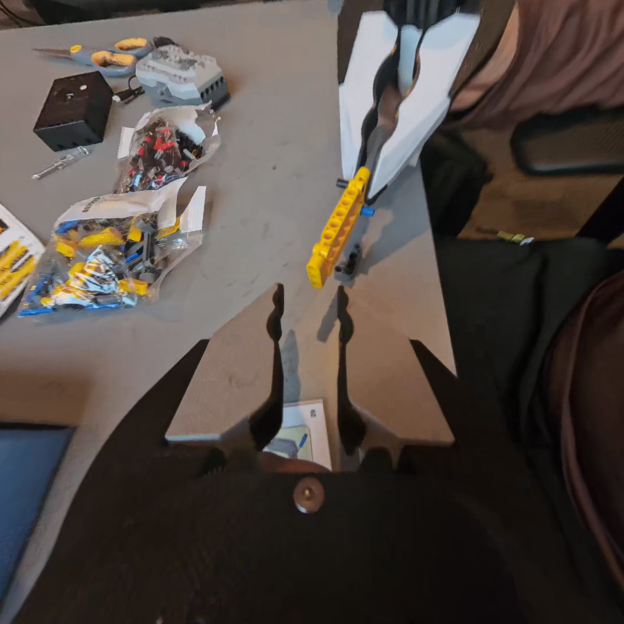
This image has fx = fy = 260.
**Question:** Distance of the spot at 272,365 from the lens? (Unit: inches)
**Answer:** around 3.3 inches

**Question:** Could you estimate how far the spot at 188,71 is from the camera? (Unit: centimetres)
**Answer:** around 28.2 centimetres

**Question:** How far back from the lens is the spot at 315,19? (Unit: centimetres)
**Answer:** around 38.3 centimetres

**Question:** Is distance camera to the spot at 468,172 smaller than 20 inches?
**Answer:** no

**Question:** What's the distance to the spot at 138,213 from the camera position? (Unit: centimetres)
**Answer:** around 21.2 centimetres

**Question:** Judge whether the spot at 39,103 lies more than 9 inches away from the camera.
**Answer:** yes

